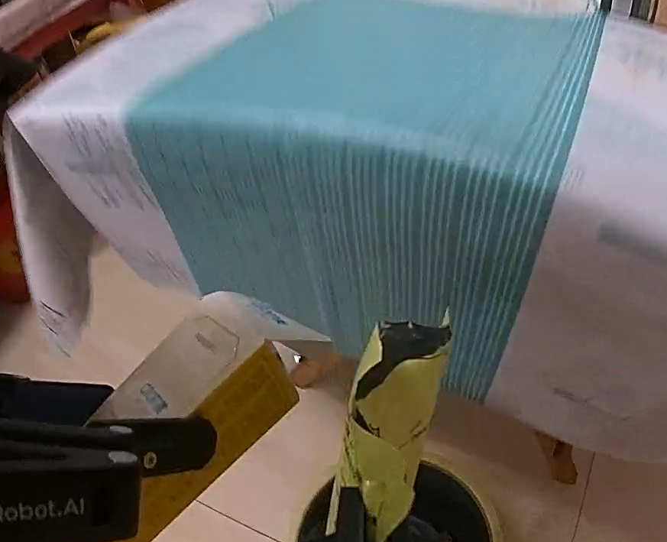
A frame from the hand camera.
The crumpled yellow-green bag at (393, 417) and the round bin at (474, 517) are 47 centimeters apart.
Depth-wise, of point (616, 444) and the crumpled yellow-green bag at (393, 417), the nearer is the crumpled yellow-green bag at (393, 417).
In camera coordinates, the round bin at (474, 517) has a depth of 47 centimeters.
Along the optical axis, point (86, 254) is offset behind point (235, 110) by 23 centimeters.
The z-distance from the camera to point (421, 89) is 21 centimeters.
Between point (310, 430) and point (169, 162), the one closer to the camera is point (169, 162).
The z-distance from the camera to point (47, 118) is 29 centimeters.
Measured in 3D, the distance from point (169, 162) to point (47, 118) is 13 centimeters.
